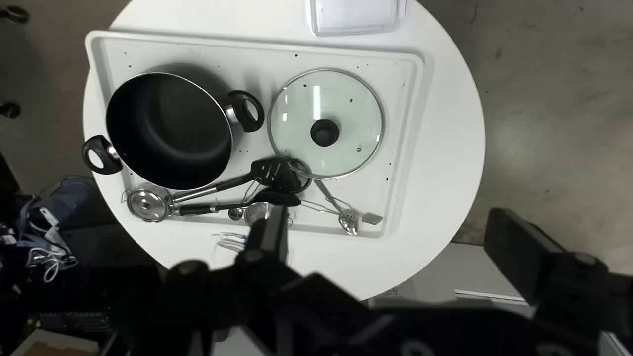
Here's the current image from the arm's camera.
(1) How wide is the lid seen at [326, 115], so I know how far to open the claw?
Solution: 24.1 centimetres
